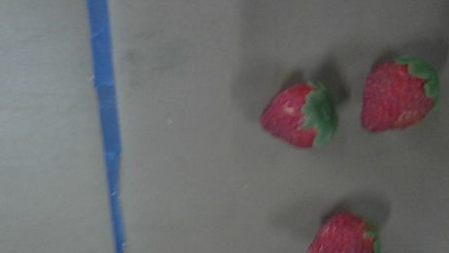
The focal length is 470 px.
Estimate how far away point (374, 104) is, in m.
0.217
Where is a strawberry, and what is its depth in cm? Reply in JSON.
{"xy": [401, 86], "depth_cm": 20.9}
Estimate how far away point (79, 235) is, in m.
0.275
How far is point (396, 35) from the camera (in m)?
0.226
